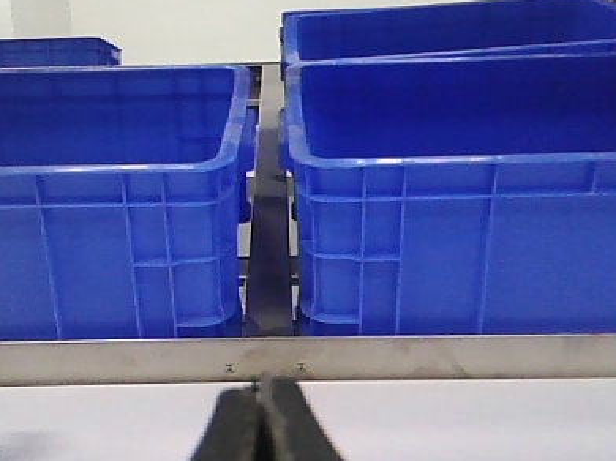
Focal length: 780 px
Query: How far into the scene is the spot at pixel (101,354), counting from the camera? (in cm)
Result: I'd estimate 60.1 cm.
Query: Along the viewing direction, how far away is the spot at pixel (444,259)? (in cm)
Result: The camera is 58.8 cm from the spot at pixel (444,259).
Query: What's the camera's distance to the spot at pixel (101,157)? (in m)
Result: Maybe 0.852 m.
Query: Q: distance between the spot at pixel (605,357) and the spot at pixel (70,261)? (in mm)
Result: The distance is about 412 mm.
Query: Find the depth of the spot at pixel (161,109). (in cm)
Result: 83.7 cm from the camera.
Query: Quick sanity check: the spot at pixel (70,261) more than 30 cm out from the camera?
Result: Yes
